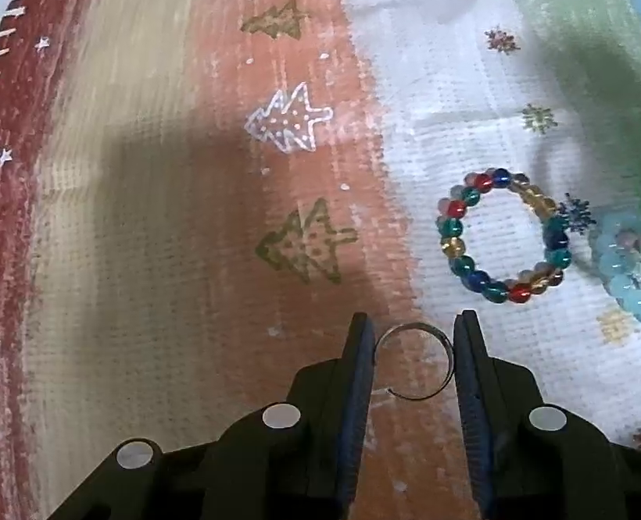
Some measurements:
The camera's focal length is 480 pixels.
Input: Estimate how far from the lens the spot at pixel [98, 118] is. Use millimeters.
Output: 240 millimeters
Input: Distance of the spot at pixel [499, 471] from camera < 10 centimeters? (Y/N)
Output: Y
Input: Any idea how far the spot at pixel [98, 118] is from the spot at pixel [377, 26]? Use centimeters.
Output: 16.8 centimeters
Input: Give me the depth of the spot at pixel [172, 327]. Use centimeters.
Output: 19.9 centimeters
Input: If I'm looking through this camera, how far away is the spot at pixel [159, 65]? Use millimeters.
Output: 250 millimeters
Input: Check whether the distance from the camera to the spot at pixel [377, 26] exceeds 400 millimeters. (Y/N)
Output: N
